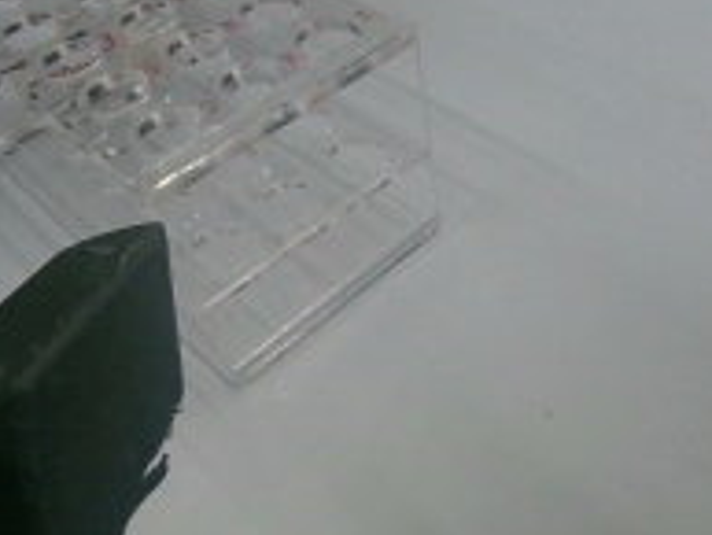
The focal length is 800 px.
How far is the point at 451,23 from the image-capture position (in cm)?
32.5

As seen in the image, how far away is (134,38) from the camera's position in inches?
8.55

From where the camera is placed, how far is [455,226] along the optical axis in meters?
0.25

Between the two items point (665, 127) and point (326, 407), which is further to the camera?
point (665, 127)

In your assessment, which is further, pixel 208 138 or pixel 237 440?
pixel 237 440

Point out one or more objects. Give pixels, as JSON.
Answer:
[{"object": "clear rack", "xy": [193, 112]}]

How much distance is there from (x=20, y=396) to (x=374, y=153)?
0.21 meters

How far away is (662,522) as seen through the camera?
177 mm

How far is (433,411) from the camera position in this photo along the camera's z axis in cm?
20.6

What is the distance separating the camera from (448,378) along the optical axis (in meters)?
0.21

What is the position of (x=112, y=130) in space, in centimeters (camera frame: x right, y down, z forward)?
(-5.6, -3.2, 19.1)

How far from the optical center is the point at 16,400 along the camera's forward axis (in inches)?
2.64

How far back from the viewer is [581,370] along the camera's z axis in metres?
0.21

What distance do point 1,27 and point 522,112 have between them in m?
0.17

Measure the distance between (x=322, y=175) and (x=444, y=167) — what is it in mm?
42

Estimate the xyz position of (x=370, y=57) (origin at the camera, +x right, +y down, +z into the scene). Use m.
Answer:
(0.004, -0.050, 0.193)

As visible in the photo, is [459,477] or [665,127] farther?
[665,127]

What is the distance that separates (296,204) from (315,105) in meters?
0.06
